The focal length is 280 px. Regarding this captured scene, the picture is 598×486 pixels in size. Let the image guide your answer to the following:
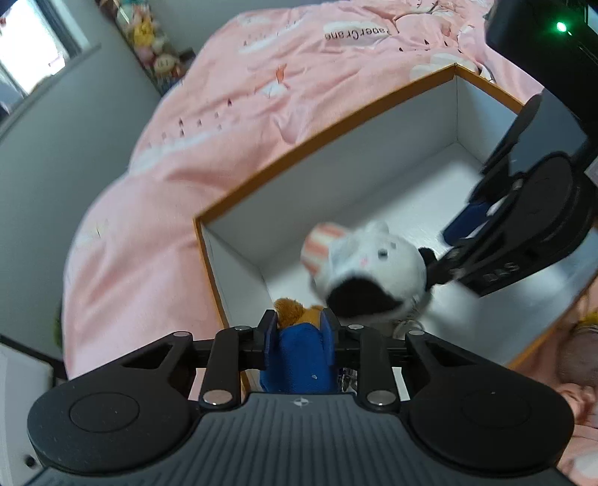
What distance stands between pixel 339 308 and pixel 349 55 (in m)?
0.565

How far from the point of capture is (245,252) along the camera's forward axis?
294 millimetres

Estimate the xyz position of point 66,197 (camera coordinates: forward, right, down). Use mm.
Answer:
(974, -1125, -250)

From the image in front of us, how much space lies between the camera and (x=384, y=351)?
0.274ft

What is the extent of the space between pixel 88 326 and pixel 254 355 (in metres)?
0.211

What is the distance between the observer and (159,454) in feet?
0.126

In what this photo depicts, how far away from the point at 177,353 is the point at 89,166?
5.194 ft

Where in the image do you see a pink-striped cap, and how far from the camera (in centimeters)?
(324,245), 23.4 centimeters

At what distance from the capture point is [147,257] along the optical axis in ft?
0.778

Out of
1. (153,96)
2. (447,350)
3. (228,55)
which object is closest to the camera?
(447,350)

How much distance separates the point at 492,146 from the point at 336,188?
0.597 feet

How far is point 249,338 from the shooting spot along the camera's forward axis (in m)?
0.105

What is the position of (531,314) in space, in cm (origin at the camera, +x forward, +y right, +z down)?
(19.0, 21.8, 6.1)

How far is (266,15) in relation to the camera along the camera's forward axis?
0.870 m

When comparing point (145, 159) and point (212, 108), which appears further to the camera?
point (212, 108)

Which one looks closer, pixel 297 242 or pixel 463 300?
pixel 463 300

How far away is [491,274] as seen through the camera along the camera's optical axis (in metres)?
0.105

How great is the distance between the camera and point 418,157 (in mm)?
291
